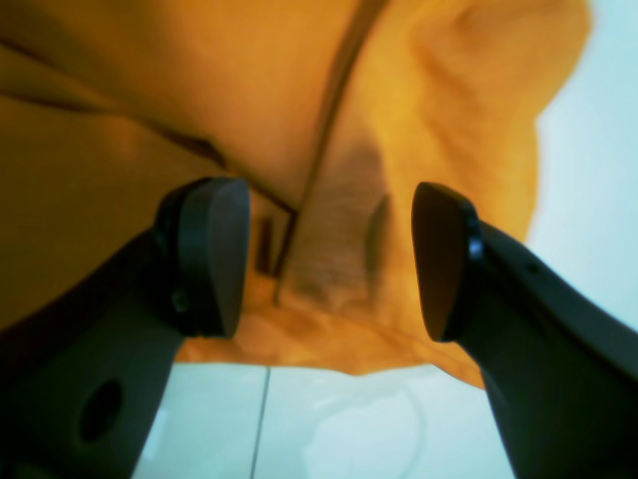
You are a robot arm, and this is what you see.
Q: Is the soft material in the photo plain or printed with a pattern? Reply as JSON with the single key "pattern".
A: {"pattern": "plain"}
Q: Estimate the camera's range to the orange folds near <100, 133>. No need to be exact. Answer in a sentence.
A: The orange folds near <100, 133> sits 13 centimeters from the camera.
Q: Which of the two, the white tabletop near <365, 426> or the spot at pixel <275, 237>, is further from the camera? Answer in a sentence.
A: Of the pair the white tabletop near <365, 426> and the spot at pixel <275, 237>, the one farther out is the white tabletop near <365, 426>.
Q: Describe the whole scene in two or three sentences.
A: A crumpled piece of orange cloth lies on a pale, whitish surface, with creases and folds running across it. Two black gripper fingers reach in from the lower corners, one on each side. A thin dark line runs across the pale surface near the bottom.
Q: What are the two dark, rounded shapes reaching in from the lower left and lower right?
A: The gripper's fingers
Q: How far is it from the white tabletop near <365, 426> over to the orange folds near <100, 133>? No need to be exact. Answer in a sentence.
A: The vector from the white tabletop near <365, 426> to the orange folds near <100, 133> has a length of 17 centimeters.
